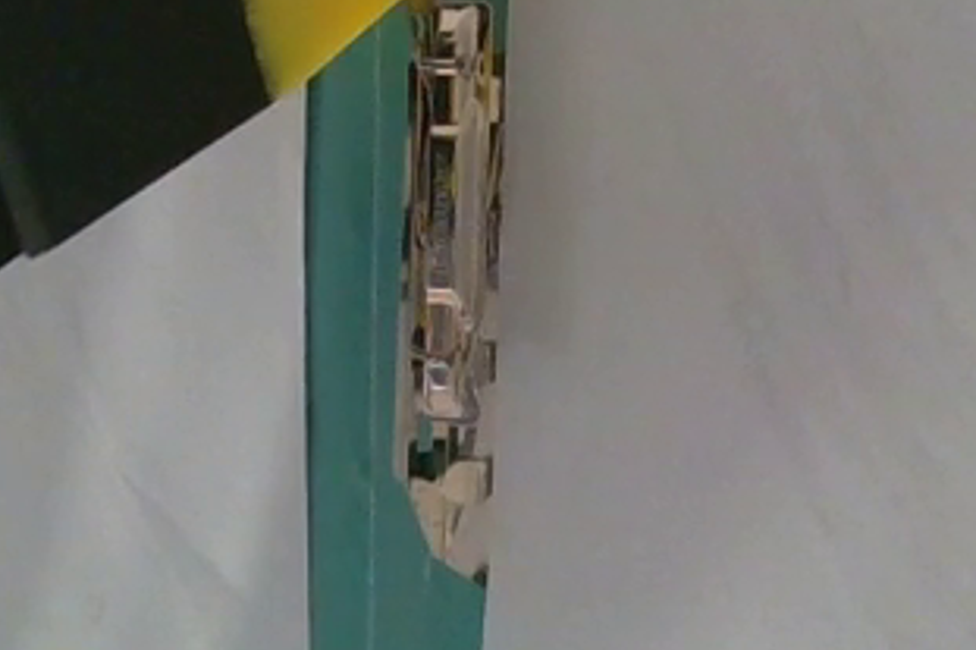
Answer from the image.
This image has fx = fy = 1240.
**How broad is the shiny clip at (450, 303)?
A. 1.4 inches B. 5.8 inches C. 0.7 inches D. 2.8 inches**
C

